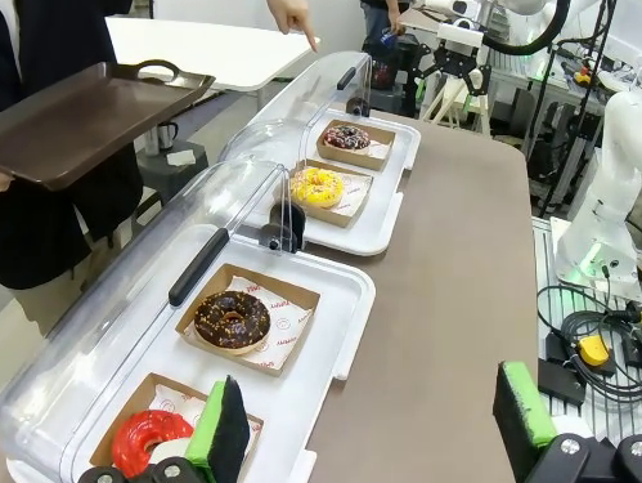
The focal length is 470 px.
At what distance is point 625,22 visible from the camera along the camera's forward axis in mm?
1835

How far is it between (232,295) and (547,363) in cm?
55.5

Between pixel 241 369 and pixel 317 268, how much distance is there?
185mm

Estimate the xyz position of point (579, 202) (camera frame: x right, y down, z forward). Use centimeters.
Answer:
(141.1, -21.2, 227.6)

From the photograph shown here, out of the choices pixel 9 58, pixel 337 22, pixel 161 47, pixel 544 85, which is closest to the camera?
pixel 9 58

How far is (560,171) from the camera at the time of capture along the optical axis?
2.194 meters

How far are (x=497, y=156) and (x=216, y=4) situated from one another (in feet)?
7.974

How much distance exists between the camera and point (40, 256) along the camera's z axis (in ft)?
2.238

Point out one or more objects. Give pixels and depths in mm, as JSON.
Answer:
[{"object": "plain chocolate donut", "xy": [229, 317], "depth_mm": 556}, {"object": "red-glazed donut", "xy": [149, 439], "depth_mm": 418}]

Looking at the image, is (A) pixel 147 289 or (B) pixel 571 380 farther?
(B) pixel 571 380

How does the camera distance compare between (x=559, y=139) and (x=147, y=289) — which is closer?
(x=147, y=289)

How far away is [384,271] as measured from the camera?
27.21 inches

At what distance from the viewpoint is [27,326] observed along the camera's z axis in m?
1.543

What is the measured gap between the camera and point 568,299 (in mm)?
888

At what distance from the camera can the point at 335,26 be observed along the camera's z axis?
10.399ft

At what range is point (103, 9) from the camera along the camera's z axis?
65.4 cm

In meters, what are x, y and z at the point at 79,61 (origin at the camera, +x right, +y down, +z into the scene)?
(-0.380, -0.282, 0.627)

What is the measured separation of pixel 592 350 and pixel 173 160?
159.7 centimetres
